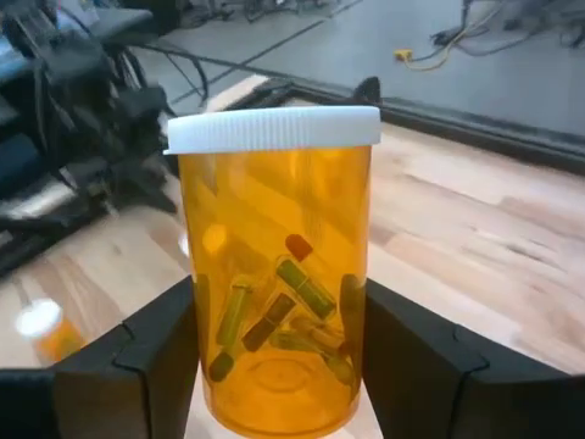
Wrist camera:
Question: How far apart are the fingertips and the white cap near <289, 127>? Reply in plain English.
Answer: The distance from the fingertips to the white cap near <289, 127> is 0.052 metres.

